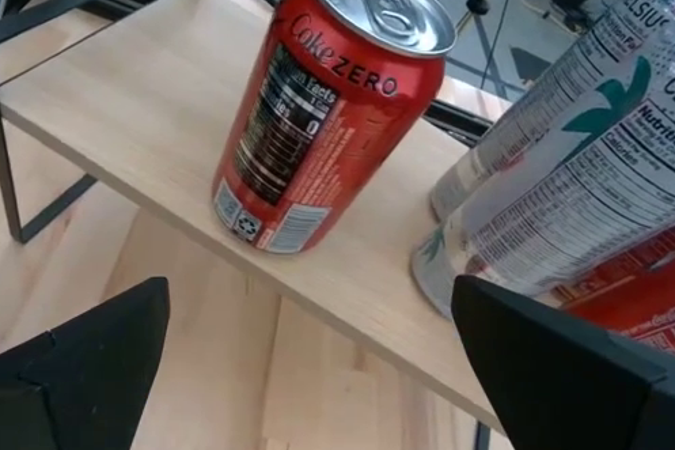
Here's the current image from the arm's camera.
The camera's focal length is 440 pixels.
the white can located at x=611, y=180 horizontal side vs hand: right
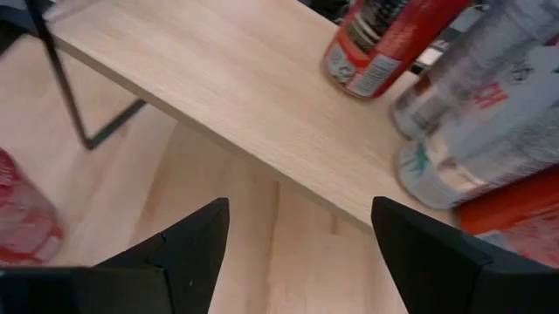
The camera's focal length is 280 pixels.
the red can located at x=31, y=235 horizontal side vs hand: left
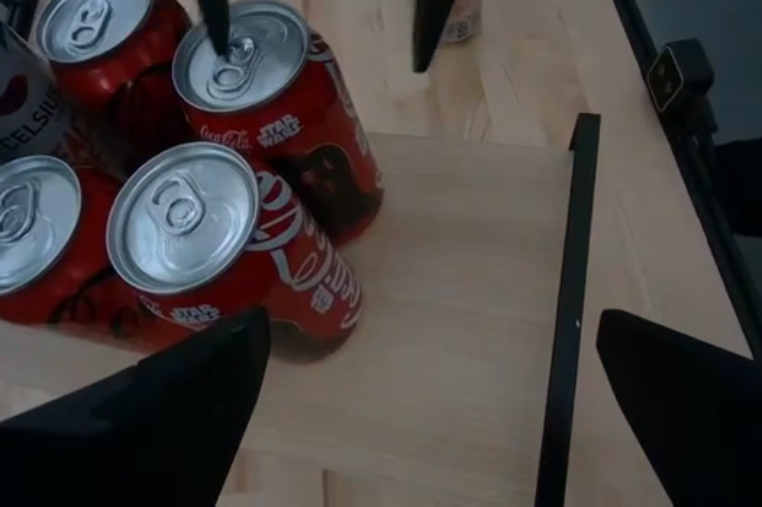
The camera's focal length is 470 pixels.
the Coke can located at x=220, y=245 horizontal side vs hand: left
